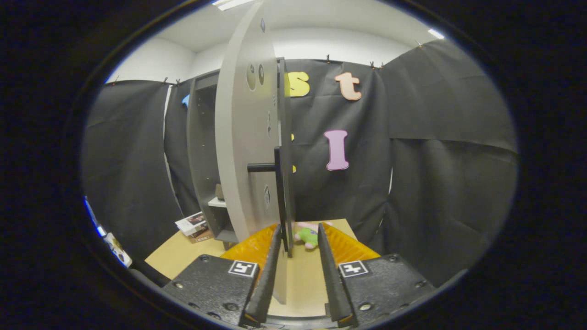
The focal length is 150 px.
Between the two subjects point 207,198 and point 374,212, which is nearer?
point 207,198

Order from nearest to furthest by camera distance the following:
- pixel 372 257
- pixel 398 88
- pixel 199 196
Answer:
pixel 372 257 → pixel 199 196 → pixel 398 88

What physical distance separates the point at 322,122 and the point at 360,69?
66.2 centimetres

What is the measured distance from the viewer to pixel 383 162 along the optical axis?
3.182ft

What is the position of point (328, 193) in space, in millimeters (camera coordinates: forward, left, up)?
(1057, -223, -225)

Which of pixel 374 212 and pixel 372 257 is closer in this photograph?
pixel 372 257

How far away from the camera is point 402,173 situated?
861mm

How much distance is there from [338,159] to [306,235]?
0.610 meters

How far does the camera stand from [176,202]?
0.892m

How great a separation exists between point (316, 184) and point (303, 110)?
61.2 centimetres

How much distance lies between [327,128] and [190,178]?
1113 millimetres

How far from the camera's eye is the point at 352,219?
107.4cm

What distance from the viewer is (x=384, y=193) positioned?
1006mm

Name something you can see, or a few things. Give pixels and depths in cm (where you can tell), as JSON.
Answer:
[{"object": "cabinet door", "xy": [245, 137]}, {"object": "shoe cabinet", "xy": [203, 156], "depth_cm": 55.4}, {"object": "dark bar handle", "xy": [280, 197]}, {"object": "light wooden worktop", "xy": [183, 256]}]

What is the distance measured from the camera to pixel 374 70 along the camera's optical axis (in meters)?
0.835

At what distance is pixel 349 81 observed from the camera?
34.80 inches

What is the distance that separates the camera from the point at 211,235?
0.690m

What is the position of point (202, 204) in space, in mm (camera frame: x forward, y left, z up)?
(517, 411, -184)
